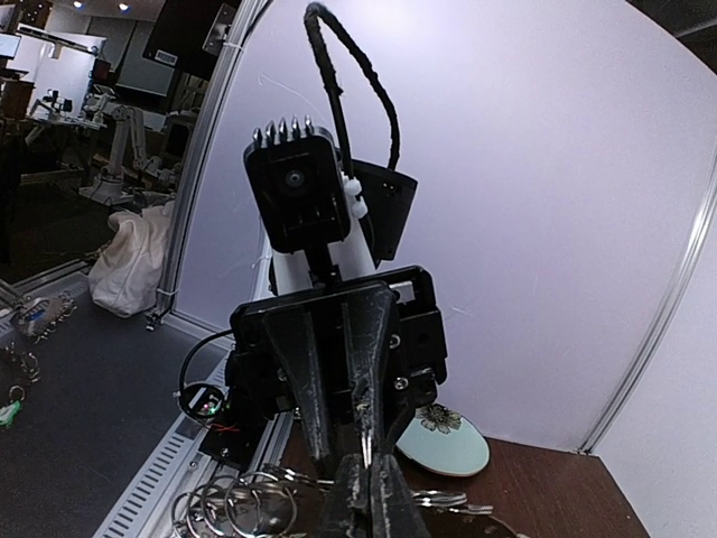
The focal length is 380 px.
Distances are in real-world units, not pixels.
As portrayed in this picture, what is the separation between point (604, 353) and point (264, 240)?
29.38 inches

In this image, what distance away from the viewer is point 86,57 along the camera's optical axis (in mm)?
2804

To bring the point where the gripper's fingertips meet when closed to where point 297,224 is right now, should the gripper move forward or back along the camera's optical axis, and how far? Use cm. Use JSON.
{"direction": "forward", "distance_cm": 5.9}

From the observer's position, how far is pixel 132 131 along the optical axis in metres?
1.025

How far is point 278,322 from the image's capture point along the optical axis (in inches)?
6.09

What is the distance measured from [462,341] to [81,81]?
4351 millimetres

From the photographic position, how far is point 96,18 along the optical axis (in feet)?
12.142

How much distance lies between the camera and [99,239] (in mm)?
2474

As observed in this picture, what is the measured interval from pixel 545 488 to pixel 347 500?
27.11 inches

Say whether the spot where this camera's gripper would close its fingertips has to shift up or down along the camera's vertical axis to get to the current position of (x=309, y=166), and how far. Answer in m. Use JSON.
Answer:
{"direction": "up", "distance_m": 0.092}

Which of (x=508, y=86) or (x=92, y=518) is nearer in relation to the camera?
(x=92, y=518)

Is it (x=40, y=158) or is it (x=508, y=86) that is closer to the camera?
(x=508, y=86)

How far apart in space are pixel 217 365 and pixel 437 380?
532mm

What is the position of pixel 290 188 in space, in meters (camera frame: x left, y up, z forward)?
(0.028, 0.030, 0.143)

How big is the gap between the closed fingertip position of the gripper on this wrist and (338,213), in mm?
97

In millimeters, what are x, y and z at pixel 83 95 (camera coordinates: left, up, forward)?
(2966, 1801, 2988)

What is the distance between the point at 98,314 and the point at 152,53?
496mm

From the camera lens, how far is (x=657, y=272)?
0.658 metres

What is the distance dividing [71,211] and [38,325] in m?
3.156

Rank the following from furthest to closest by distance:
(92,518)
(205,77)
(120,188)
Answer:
(120,188)
(205,77)
(92,518)

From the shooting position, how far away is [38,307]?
0.506 m

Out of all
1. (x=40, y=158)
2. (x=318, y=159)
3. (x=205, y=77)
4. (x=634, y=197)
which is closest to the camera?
(x=318, y=159)

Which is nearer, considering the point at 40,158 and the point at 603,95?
the point at 603,95

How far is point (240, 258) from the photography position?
67.7 centimetres

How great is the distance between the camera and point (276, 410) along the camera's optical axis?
18.8 cm

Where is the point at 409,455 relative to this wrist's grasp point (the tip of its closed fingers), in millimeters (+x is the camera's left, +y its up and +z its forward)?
(-70, -240, 447)

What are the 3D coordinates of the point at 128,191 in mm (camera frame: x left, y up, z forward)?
(799, 254, 1107)
